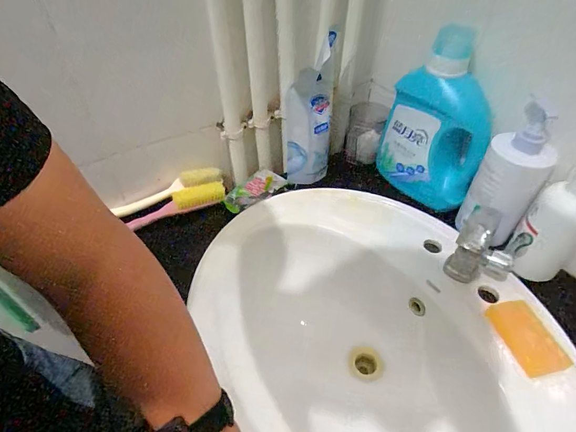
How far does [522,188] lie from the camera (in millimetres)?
500

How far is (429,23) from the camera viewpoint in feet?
1.648

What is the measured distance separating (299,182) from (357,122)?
15.7 cm

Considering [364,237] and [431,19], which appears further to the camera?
[364,237]

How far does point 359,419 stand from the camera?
1.708ft

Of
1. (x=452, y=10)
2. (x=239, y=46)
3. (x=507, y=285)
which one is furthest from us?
(x=239, y=46)

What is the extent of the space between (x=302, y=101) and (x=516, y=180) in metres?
0.330

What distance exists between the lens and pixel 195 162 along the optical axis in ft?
2.247

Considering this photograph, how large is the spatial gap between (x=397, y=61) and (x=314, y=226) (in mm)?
331

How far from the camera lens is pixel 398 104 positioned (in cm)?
60.2

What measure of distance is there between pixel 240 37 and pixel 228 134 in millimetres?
155

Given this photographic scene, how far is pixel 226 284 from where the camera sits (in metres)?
0.549

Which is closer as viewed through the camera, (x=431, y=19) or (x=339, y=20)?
(x=431, y=19)

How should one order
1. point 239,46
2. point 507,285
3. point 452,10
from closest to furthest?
point 452,10
point 507,285
point 239,46

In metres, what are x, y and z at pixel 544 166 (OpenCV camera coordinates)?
(0.327, -0.063, 0.468)

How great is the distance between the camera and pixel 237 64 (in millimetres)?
603

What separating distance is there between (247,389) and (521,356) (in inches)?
13.52

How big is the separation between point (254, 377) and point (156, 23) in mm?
528

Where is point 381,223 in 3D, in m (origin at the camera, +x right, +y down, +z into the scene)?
(0.157, 0.013, 0.614)

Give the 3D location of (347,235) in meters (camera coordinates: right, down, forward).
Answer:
(0.099, 0.032, 0.612)

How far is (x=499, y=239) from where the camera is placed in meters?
0.554

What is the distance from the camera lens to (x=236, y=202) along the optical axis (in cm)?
64.4

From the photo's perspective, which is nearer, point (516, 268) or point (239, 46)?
point (516, 268)
